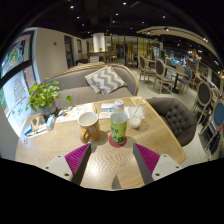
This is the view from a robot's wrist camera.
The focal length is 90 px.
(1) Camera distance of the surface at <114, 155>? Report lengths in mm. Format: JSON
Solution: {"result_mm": 351}
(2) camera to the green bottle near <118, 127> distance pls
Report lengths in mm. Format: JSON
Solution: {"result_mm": 310}
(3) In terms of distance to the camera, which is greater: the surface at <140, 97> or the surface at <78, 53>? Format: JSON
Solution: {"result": "surface at <78, 53>"}
